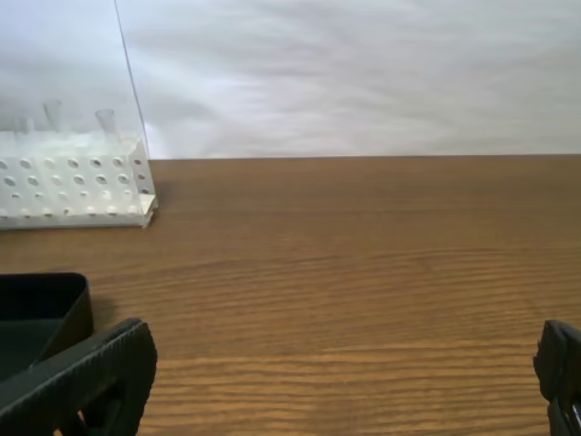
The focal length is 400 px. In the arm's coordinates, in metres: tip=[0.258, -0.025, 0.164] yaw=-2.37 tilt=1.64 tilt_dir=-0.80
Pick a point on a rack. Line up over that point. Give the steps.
Rack: at (57, 182)
Where the gripper would land: below the image
Offset right in the image ~ -0.311 m
Offset up in the image ~ 0.276 m
Image right, in the arm's axes = (cos(yaw), sin(yaw)) = (cos(-2.37), sin(-2.37)) = (-0.717, -0.697)
Image up, in the arm's axes = (-sin(yaw), cos(yaw)) = (0.697, -0.717)
Move = offset right * image right + offset up * image up = -0.311 * (-0.717, -0.697) + 0.276 * (0.697, -0.717) = (0.415, 0.019) m
New position = tip + move = (0.258, -0.025) + (0.415, 0.019) = (0.673, -0.006) m
Distance to move = sqrt(0.415**2 + 0.019**2) = 0.415 m
Lined up before moving (within 0.02 m)? 0.415 >= 0.02, so no
